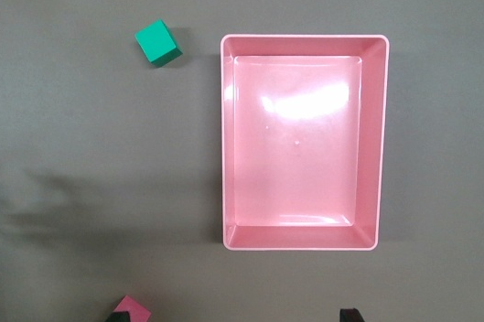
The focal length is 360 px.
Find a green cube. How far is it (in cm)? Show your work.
Location: (160, 48)
Endpoints: (148, 27), (168, 61)
Apparent size = sqrt((168 - 148)^2 + (61 - 27)^2) = 39 px
True size ≈ 5.9 cm
Depth = focal length * true size / apparent size = 360 * 5.9 / 39 = 54.5 cm
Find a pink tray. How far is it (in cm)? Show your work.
Location: (305, 95)
Endpoints: (305, 36), (305, 249)
Apparent size = 249 - 36 = 213 px
True size ≈ 32.5 cm
Depth = focal length * true size / apparent size = 360 * 32.5 / 213 = 54.9 cm
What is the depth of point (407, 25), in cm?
58.7
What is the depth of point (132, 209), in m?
0.647
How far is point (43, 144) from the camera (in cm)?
62.7
